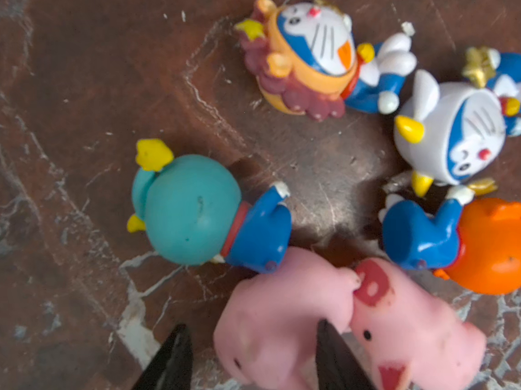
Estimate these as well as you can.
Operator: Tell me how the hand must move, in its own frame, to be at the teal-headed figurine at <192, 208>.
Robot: 0.015 metres left; 0.042 metres up; 0.007 metres forward
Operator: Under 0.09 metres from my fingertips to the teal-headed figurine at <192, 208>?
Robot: yes
